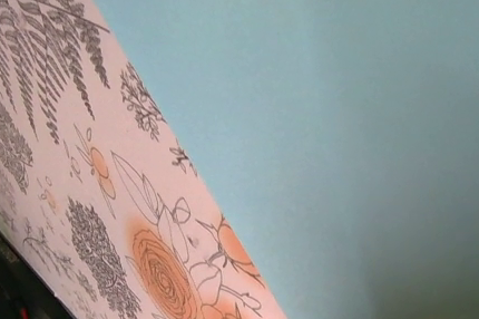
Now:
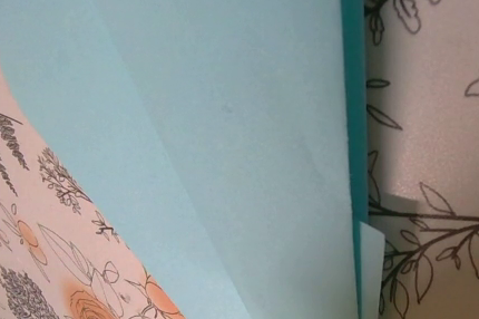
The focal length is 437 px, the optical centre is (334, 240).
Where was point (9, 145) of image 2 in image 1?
[92, 59]
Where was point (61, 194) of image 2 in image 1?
[141, 117]
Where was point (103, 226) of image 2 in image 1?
[180, 156]
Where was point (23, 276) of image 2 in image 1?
[90, 210]
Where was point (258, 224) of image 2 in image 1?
[384, 155]
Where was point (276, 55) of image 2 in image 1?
out of view
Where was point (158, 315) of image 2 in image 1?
[228, 264]
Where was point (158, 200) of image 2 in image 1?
[254, 122]
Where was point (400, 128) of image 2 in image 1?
out of view
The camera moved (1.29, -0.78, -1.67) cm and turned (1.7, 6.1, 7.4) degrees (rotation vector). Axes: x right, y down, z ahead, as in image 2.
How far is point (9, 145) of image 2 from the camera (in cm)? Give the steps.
Match in image 1: (92, 59)
Lens distortion: too large to triangulate
Estimated depth ~ 12.5 cm
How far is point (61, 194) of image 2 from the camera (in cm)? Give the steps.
Match in image 1: (141, 117)
Lens distortion: small
Corrected for the turn = (141, 117) rotated by (-1.7, -6.1, -7.4) degrees = (70, 154)
Disparity in y = 154 - 194 = -40 px
Pixels from centre = 154 - 240 = -86 px
Depth = (focal length * move down - pixels from centre * move ahead) / disparity = (437 * (-0.78) - (-86) * (-1.67)) / (-40) = (-340.86 - 143.62) / (-40) = -484.48 / (-40) = 12.1 cm
